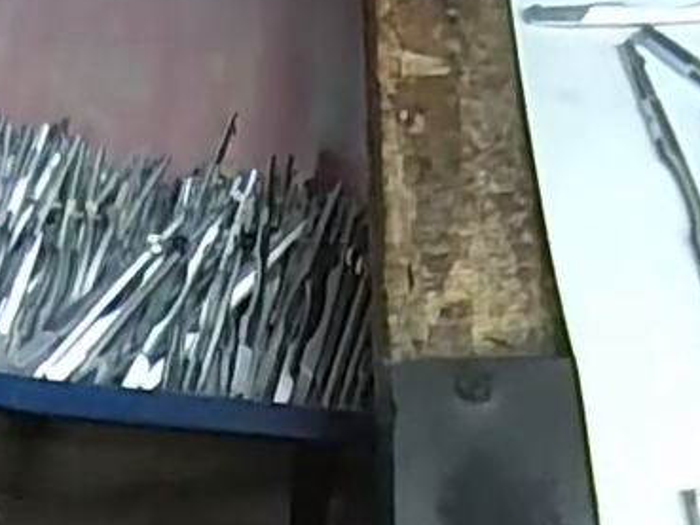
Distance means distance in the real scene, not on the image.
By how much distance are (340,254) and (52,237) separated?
125mm

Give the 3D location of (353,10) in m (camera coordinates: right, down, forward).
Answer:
(0.002, -0.131, 0.596)

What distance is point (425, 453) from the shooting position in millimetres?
309

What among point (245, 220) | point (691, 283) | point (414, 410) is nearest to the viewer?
point (414, 410)

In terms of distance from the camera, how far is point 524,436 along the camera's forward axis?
316 mm

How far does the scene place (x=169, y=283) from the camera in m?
0.48

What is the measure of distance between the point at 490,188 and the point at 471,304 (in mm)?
40

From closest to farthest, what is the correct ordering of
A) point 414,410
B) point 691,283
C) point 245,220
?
point 414,410
point 691,283
point 245,220

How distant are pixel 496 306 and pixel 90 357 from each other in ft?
0.64

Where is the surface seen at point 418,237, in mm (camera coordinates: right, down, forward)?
(21, -8, 353)

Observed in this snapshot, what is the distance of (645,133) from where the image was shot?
0.37 metres

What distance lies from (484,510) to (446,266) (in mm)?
79

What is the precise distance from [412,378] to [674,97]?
13.4 cm

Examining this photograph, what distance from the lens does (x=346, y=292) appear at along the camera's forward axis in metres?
0.50

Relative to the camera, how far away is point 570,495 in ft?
1.02

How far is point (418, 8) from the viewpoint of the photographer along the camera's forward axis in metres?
0.39

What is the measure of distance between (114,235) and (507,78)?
0.644ft

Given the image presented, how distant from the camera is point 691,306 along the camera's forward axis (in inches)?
13.66

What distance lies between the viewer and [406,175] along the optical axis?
361 millimetres

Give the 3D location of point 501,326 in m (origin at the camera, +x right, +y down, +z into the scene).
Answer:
(0.046, 0.019, 0.343)

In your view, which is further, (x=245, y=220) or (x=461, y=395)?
(x=245, y=220)

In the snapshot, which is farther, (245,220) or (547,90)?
(245,220)

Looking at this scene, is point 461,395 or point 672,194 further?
point 672,194
